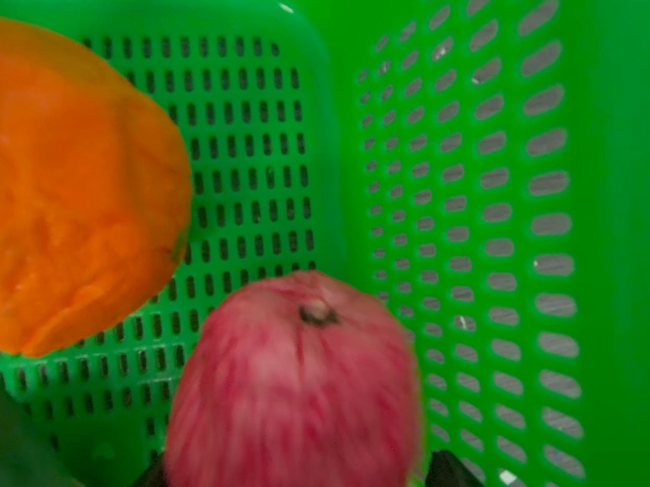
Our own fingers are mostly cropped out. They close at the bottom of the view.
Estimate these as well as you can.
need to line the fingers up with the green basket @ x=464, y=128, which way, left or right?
Right
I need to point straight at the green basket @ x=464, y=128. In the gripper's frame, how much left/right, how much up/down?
3.6 cm right, 7.7 cm up
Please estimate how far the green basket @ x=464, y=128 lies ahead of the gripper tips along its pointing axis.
About 3.1 cm
